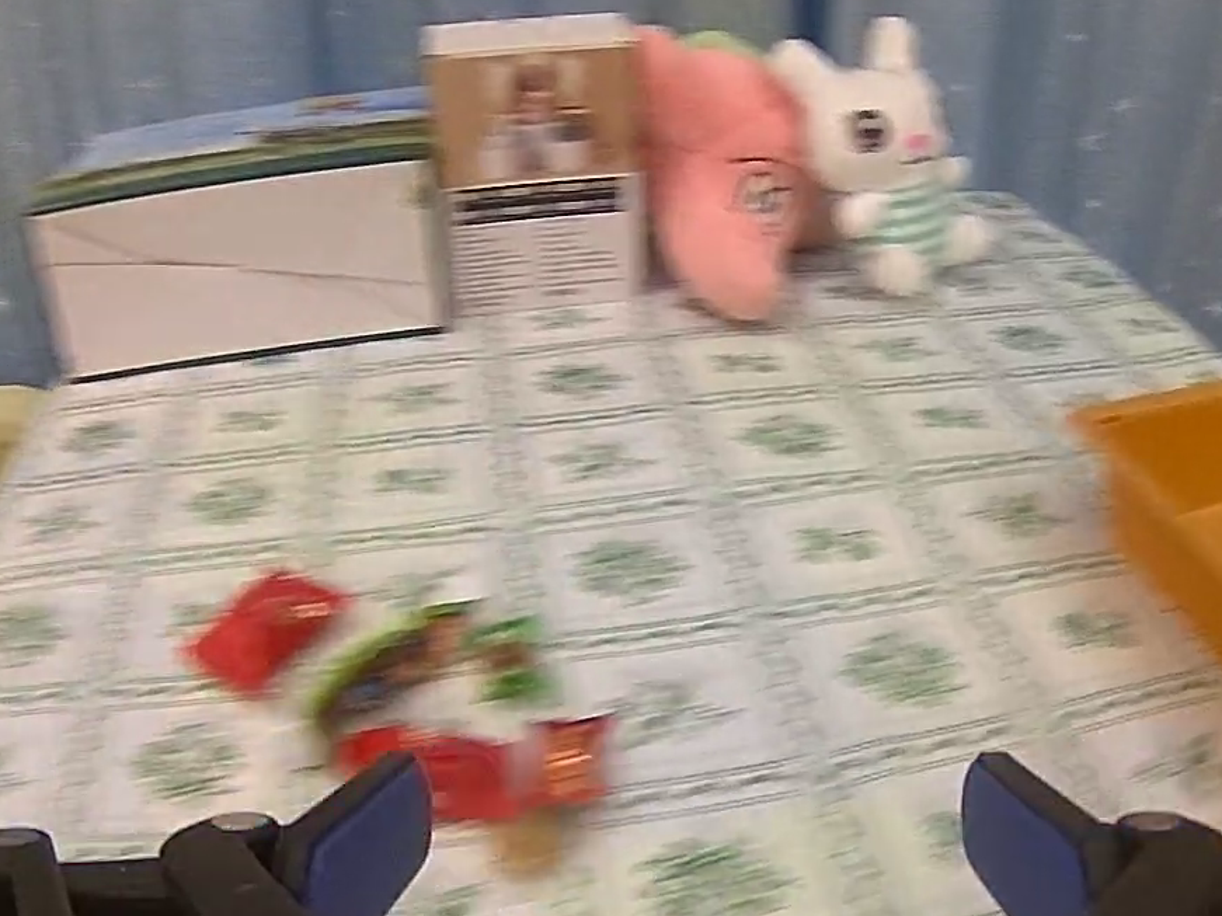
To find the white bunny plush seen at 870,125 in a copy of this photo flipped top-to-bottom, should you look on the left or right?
Right.

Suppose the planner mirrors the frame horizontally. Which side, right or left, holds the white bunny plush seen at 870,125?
Left.

